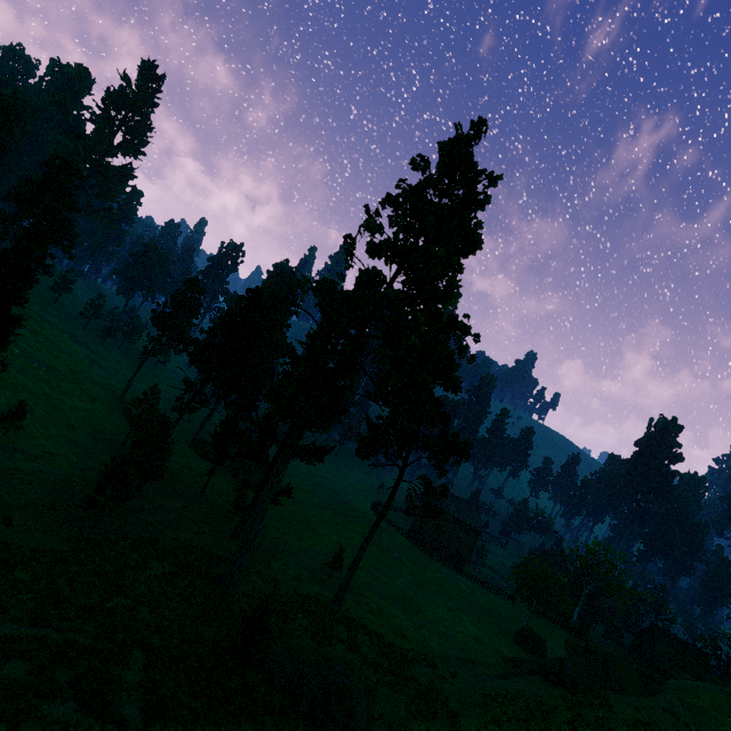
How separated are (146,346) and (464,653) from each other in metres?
62.9

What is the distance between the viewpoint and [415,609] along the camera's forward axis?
43.0 metres

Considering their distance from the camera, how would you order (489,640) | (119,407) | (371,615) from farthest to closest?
1. (119,407)
2. (489,640)
3. (371,615)

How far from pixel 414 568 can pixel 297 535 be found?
21.2 m

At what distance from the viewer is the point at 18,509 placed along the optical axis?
25.3m

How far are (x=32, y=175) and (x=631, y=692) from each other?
124128 millimetres

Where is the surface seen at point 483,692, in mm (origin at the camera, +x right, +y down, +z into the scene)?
(8318, 23026, 25719)

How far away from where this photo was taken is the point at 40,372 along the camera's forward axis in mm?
50875

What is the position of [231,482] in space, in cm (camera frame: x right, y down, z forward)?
(-2102, 1834, 5725)

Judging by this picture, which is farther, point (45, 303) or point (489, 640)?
point (45, 303)

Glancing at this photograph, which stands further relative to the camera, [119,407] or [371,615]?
[119,407]

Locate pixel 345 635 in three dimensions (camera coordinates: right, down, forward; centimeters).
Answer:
(-160, 2163, 2927)

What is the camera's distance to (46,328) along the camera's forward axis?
64.5m

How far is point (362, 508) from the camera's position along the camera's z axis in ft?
233

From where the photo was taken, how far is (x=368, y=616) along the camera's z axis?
116 feet

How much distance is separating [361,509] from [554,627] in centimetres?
3700

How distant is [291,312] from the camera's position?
72.1m

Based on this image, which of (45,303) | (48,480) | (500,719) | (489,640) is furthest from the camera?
(45,303)

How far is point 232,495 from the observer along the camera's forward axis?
174 feet

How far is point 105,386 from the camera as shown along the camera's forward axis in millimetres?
62469

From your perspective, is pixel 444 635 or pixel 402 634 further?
pixel 444 635

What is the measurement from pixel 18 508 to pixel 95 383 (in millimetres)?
41838

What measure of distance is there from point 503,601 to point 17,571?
65835 mm
